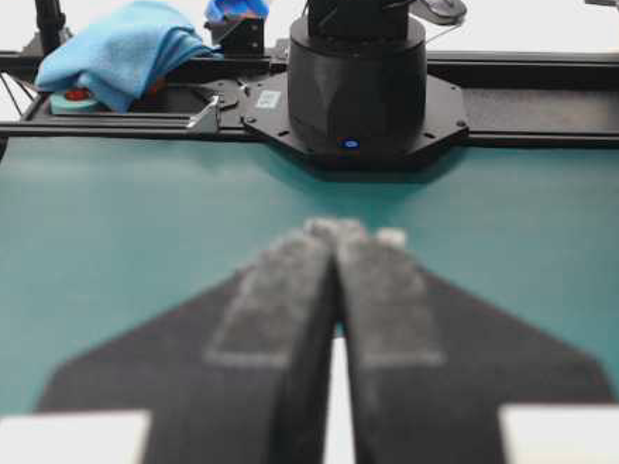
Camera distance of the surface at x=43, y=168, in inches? It's 31 in away.
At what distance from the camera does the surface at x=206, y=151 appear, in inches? Approximately 32 in.
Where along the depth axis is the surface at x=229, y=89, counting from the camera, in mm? I'd estimate 906 mm.
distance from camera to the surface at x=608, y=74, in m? Its depth is about 0.92 m.
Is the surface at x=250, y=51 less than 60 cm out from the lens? no
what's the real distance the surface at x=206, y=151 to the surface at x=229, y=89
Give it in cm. The distance is about 12 cm.
